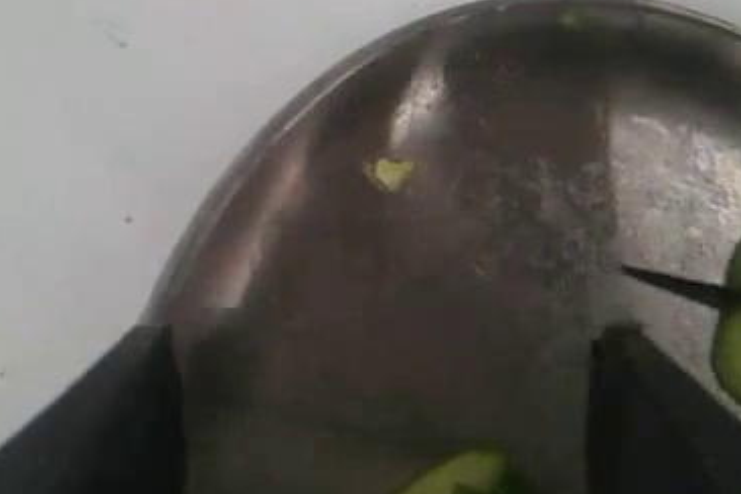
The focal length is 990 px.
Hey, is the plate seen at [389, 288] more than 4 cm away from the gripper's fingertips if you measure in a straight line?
yes
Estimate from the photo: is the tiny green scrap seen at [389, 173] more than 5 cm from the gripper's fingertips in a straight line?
yes
